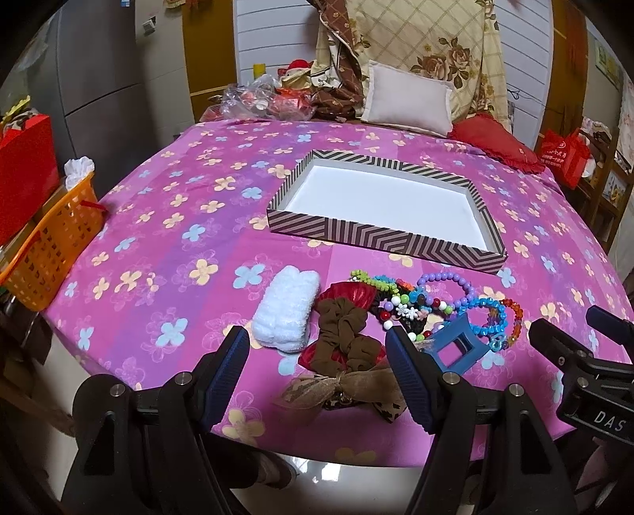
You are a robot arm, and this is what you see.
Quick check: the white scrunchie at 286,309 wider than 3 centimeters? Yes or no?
yes

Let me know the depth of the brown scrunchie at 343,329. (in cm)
18.9 centimeters

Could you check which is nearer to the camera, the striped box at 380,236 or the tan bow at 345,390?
the tan bow

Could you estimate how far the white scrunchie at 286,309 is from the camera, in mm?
203 millimeters

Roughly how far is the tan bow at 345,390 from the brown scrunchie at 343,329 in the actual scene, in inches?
2.1 inches

